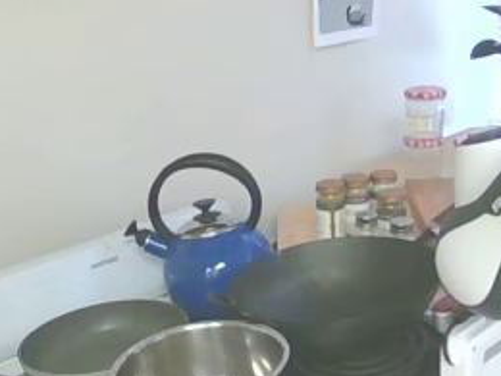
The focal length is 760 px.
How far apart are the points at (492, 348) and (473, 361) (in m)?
0.035
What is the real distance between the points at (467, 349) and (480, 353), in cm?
2.3
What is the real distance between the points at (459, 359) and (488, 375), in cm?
4.6
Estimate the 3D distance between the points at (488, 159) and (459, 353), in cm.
18.6
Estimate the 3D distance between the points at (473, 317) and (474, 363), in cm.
4.5
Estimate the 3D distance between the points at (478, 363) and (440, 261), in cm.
15.0
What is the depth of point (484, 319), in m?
0.748
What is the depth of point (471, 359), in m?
0.726
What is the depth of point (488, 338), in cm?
73.9
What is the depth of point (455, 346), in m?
0.728
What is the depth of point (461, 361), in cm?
72.4
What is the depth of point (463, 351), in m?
0.722
